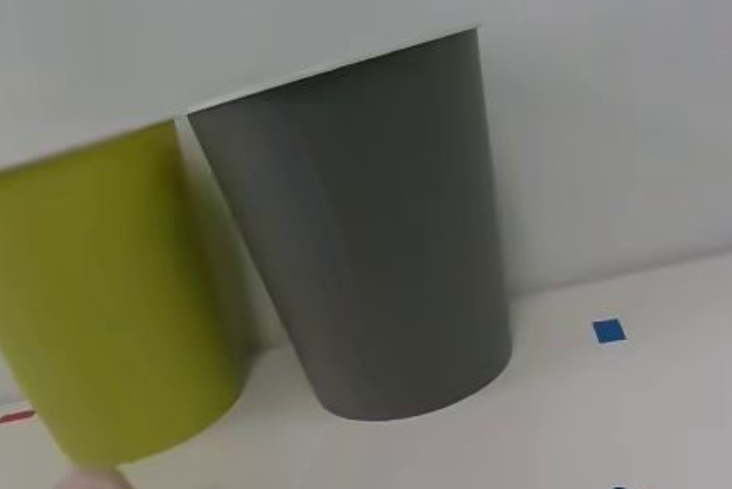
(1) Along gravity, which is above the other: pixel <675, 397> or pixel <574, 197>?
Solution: Pixel <574, 197>
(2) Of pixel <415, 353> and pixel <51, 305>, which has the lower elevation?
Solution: Pixel <415, 353>
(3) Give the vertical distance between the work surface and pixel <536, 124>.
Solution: ~14.5 centimetres
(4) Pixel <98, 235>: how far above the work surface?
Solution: ~16.9 centimetres
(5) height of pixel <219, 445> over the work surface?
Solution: ~0.0 centimetres
